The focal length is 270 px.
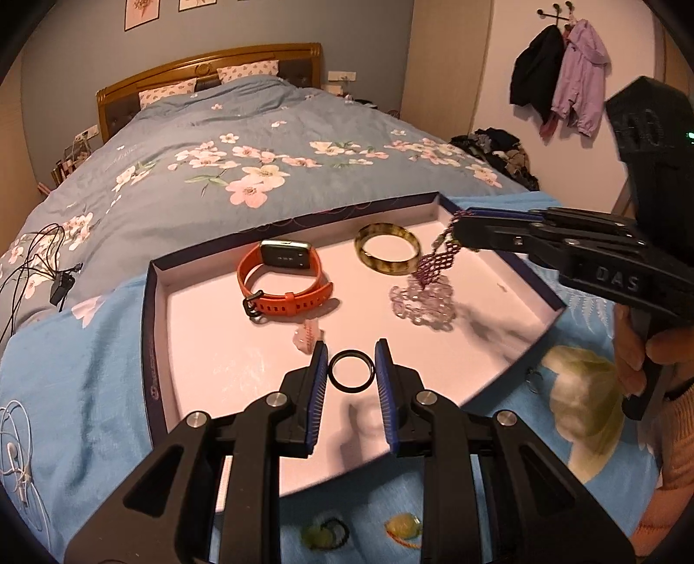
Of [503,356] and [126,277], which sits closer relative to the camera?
[503,356]

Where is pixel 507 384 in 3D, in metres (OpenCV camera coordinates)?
(0.113, 0.075, 0.158)

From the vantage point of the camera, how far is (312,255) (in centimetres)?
20.5

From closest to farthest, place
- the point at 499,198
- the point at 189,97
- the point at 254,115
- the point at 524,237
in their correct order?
the point at 524,237 < the point at 499,198 < the point at 254,115 < the point at 189,97

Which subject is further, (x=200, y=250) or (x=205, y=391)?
(x=200, y=250)

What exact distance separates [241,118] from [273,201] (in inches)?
33.95

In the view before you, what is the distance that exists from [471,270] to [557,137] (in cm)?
159.6

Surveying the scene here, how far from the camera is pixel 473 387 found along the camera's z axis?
157 mm

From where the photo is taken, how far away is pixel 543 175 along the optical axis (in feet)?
4.06

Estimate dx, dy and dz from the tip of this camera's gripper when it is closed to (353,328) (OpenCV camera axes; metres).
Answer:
(0.003, -0.001, 0.055)

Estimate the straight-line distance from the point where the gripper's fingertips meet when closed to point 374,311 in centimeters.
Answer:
7.0

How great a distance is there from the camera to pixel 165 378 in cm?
13.4

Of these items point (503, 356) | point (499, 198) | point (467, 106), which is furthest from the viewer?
point (467, 106)

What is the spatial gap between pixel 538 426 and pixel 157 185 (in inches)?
25.15

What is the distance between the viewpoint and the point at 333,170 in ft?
1.74

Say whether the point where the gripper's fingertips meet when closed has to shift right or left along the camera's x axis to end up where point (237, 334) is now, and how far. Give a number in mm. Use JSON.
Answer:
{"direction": "left", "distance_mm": 78}

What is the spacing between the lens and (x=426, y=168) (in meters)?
0.62

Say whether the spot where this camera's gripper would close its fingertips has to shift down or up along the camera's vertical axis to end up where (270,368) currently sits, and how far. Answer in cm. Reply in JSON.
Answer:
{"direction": "down", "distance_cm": 2.2}

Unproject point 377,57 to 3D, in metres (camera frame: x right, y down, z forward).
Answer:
(0.245, -1.972, 1.754)

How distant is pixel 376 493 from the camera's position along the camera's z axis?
4.31 inches

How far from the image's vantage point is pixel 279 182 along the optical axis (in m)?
0.45

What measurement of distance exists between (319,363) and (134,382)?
5.83 inches

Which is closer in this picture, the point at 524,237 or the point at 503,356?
the point at 524,237

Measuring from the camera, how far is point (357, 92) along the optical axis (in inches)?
77.60

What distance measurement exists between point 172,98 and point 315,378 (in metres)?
1.98

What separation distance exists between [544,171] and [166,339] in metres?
1.85

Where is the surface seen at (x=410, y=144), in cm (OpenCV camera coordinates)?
(20.2, -44.8, 79.0)
